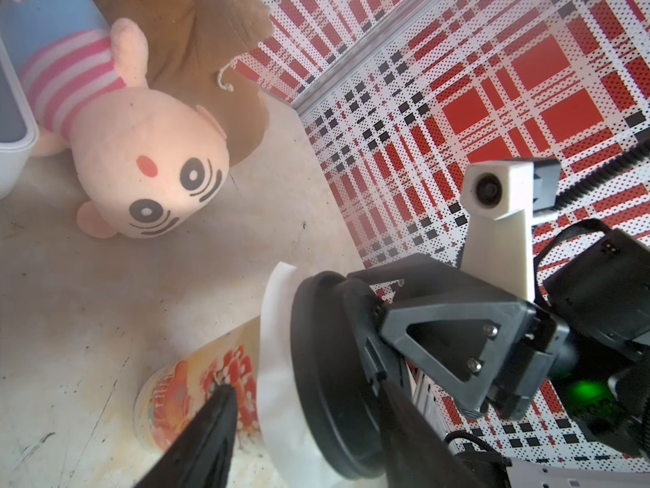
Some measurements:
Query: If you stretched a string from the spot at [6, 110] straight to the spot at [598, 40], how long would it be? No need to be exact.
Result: 0.85 meters
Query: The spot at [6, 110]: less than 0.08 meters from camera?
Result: no
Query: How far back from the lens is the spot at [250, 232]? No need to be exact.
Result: 0.38 meters
